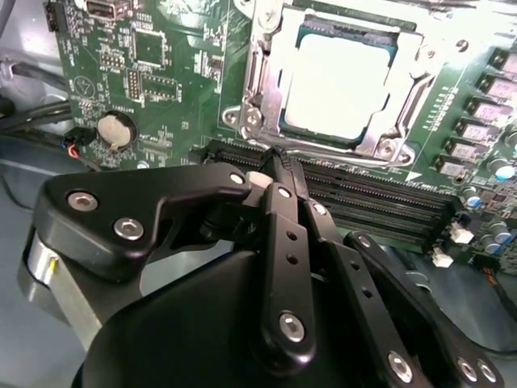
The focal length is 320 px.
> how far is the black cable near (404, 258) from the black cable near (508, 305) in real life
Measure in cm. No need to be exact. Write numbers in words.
six centimetres
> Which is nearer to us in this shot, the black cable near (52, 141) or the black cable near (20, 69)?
the black cable near (20, 69)
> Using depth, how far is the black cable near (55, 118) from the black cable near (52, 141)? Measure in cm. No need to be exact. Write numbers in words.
three centimetres
